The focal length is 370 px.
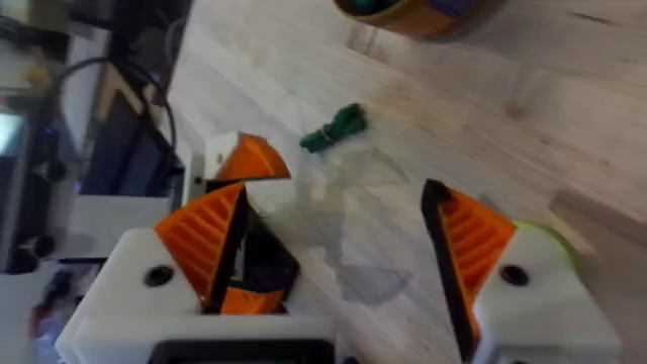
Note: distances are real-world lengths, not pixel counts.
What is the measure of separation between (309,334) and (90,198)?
0.286m

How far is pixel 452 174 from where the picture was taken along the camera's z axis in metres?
0.360

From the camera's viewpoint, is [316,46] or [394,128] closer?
[394,128]

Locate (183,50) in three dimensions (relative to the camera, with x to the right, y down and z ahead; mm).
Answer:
(-339, -298, 867)

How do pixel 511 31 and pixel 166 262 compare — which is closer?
pixel 166 262

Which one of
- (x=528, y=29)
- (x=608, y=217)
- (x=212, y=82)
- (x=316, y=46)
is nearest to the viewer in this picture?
(x=608, y=217)

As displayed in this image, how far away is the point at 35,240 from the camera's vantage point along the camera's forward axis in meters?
0.299

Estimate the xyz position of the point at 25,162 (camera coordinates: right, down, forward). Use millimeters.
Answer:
(-249, -12, 304)

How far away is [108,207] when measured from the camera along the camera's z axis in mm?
332

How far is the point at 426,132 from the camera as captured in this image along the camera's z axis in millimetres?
384

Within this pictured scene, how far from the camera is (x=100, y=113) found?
1831 mm

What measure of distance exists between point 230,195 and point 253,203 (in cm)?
40.8

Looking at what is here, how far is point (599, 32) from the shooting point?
27.9 centimetres

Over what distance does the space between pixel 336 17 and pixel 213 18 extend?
38.6 centimetres

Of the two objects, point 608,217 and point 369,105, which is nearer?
point 608,217

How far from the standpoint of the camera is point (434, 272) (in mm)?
370

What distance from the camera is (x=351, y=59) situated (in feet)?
1.531

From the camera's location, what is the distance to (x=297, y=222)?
52.4 centimetres

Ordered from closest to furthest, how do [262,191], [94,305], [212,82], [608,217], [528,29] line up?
[94,305]
[608,217]
[528,29]
[262,191]
[212,82]

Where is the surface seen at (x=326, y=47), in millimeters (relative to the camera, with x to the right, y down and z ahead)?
(-2, -177, 504)

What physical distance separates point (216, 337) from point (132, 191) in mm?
1054

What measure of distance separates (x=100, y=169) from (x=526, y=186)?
3.837ft

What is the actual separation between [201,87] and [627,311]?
759 mm
